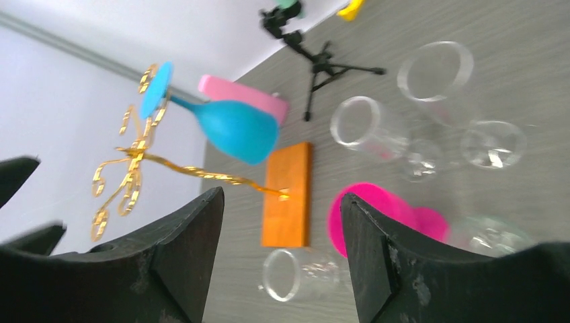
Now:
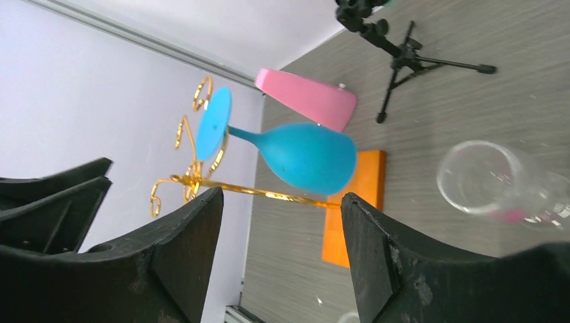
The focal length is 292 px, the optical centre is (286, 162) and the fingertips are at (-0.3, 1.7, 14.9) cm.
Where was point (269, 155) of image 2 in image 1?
[205, 122]
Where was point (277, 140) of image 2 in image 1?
[214, 111]
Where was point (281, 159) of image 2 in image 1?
[216, 126]
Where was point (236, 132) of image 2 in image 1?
[176, 100]
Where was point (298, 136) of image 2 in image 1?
[232, 110]
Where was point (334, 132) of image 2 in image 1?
[261, 110]
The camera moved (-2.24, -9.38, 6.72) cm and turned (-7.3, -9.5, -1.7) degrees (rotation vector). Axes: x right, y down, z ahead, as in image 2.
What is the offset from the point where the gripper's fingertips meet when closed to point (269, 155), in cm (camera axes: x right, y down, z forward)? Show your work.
Same point in image 1: (205, 122)
Lens distortion: small
With the camera's turn undone = (205, 122) rotated by (7.3, 9.5, 1.7) degrees = (256, 83)
Shift in y = 83 − 155 = -72 px
Pixels from centre = 83 − 162 = -79 px
Depth = (focal length × move down − pixels from centre × move ahead) / shift = (292 × (-9.38) − (-79) × 6.72) / (-72) = (-2738.96 − (-530.88)) / (-72) = -2208.08 / (-72) = 30.7 cm
Right of the camera = (x − centre x) × depth / focal length = (269 − 286) × 30.7 / 292 = -1.8 cm
Down from the camera = (y − centre y) × depth / focal length = (155 − 162) × 30.7 / 292 = -0.7 cm
From the fingertips = (right, down, depth) − fingertips = (-1.8, -0.7, 30.7) − (-0.3, 1.7, 14.9) = (-1.5, -2.4, 15.8) cm
Would closing now pinch that exact spot? no
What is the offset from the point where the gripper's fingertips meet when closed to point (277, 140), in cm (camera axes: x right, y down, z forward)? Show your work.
Same point in image 1: (214, 111)
Lens distortion: small
With the camera's turn undone = (214, 111) rotated by (7.3, 9.5, 1.7) degrees = (264, 72)
Shift in y = 72 − 140 = -68 px
Pixels from centre = 72 − 162 = -90 px
Depth = (focal length × move down − pixels from centre × move ahead) / shift = (292 × (-9.38) − (-90) × 6.72) / (-68) = (-2738.96 − (-604.8)) / (-68) = -2134.16 / (-68) = 31.4 cm
Right of the camera = (x − centre x) × depth / focal length = (277 − 286) × 31.4 / 292 = -1.0 cm
Down from the camera = (y − centre y) × depth / focal length = (140 − 162) × 31.4 / 292 = -2.4 cm
From the fingertips = (right, down, depth) − fingertips = (-1.0, -2.4, 31.4) − (-0.3, 1.7, 14.9) = (-0.7, -4.1, 16.5) cm
Would closing now pinch that exact spot? no
